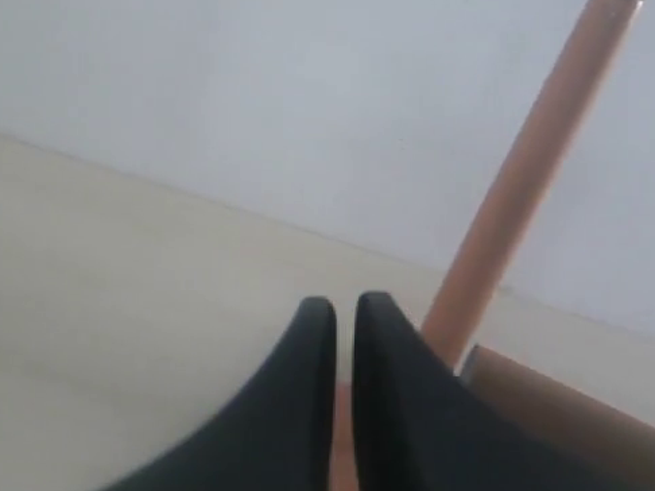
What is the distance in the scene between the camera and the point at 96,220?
0.594 m

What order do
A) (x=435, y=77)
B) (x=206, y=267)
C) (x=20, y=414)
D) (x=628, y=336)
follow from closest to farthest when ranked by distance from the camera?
(x=20, y=414)
(x=206, y=267)
(x=435, y=77)
(x=628, y=336)

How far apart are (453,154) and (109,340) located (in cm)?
40.5

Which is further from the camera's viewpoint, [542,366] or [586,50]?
[542,366]

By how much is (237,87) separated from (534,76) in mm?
303

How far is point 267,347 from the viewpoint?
51.7 cm

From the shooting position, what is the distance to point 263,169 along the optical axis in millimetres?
702

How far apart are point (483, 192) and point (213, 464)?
0.686 m

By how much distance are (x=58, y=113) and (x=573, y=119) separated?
20.56 inches

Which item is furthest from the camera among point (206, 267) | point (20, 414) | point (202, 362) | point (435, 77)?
point (435, 77)

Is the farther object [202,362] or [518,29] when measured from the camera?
[518,29]

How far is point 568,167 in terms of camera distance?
715 millimetres

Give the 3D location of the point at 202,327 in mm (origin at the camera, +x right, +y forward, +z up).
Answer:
(-94, 512, -61)

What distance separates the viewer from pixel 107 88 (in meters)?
0.657

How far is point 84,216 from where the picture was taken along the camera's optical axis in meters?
0.594

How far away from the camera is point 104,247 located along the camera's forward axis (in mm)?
561

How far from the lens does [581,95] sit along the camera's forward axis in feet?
1.081

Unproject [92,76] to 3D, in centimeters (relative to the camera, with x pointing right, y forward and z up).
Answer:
(-23.1, 65.1, 16.6)

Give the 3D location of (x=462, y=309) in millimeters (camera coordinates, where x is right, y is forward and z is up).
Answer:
(73, 358, -34)

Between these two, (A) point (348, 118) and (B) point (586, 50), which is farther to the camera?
(A) point (348, 118)

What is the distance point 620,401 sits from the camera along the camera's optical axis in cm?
64.7

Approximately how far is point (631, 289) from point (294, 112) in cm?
45.2

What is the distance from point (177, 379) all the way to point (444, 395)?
1.284ft
